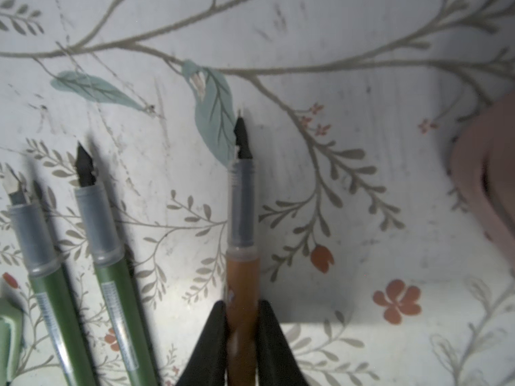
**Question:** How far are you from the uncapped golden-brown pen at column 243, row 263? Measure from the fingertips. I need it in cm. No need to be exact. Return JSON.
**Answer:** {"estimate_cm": 3}

